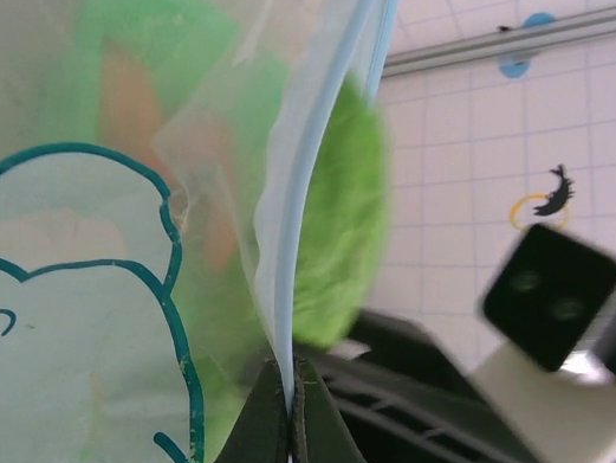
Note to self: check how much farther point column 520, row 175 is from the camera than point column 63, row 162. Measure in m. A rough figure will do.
0.47
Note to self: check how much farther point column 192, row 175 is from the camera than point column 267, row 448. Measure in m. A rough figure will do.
0.25
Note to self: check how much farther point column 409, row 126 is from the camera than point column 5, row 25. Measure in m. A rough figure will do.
0.57
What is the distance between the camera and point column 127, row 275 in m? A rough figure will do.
0.28
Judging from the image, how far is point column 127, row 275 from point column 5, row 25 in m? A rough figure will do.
0.18
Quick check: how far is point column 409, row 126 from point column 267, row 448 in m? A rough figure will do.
0.84
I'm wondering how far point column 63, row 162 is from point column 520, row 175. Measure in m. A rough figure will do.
0.69
